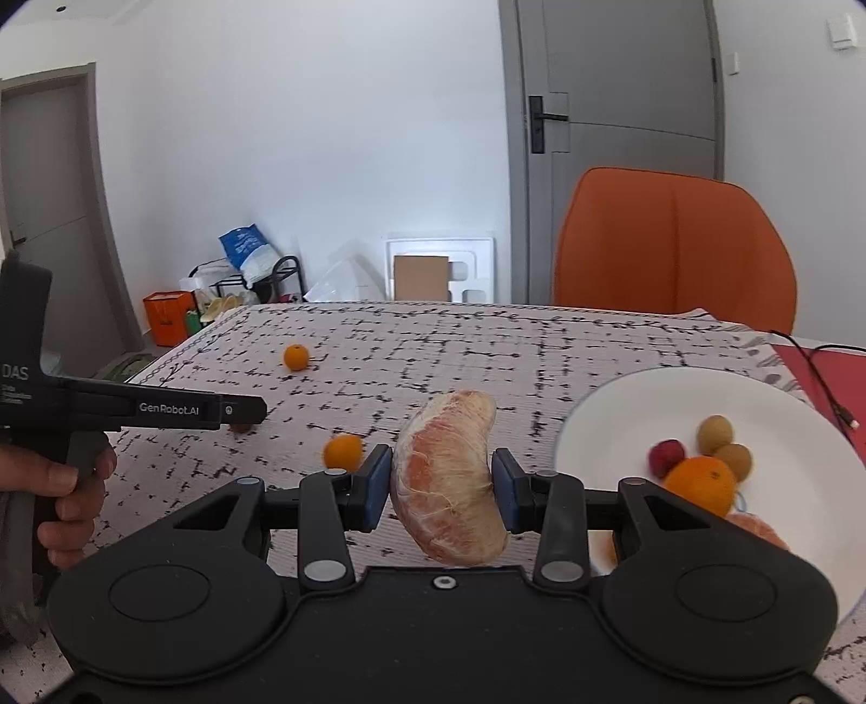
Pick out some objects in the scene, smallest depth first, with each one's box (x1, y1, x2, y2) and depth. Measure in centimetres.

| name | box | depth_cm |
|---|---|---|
| orange fruit | [663, 457, 737, 517] | 15.9 |
| brown longan fruit | [713, 444, 753, 483] | 18.2 |
| dark red fruit | [648, 439, 686, 479] | 19.8 |
| brown longan fruit | [697, 415, 734, 457] | 20.4 |
| orange fruit | [323, 434, 363, 472] | 23.6 |
| orange fruit | [283, 344, 310, 371] | 35.2 |
| orange chair | [553, 168, 797, 333] | 60.4 |
| gray door | [515, 0, 718, 304] | 114.7 |
| brown cardboard piece | [393, 256, 449, 302] | 170.4 |
| blue and white bag | [220, 224, 280, 286] | 170.4 |
| orange box | [143, 291, 195, 347] | 202.1 |

